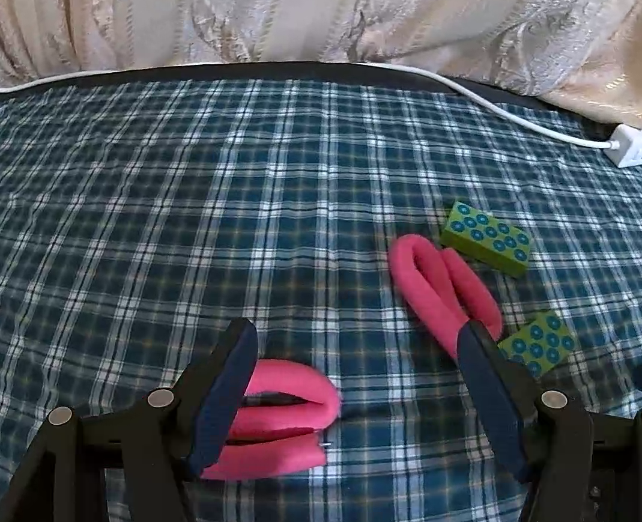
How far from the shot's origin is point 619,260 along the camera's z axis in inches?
9.01

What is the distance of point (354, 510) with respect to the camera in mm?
138

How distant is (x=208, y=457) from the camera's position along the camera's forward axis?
0.242 ft

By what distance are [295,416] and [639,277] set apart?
0.282 meters

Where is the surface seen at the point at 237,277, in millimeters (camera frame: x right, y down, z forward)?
(-48, 10, 208)

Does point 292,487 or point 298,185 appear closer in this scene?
point 292,487

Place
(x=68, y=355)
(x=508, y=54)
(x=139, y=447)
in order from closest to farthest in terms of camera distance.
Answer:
1. (x=139, y=447)
2. (x=68, y=355)
3. (x=508, y=54)

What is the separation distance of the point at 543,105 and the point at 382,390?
38.4 centimetres

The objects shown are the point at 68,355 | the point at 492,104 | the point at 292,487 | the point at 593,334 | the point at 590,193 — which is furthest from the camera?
the point at 492,104

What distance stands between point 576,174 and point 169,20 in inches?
17.62

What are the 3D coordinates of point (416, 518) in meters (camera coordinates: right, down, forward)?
(0.040, 0.119, 0.135)

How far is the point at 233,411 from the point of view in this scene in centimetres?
9.3

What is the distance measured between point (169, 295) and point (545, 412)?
189 mm

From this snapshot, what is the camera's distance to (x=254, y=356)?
113mm

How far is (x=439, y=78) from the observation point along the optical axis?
354mm

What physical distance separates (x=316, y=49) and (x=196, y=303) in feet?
0.971

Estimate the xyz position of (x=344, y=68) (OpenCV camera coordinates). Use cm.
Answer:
(2.2, -20.6, 35.7)

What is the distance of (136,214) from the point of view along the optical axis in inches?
9.07

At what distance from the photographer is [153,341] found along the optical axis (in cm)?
18.1

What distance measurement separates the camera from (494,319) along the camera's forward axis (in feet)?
0.599

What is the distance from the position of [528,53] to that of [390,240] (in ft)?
0.843

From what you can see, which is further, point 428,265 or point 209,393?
point 428,265

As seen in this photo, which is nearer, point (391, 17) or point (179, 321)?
point (179, 321)
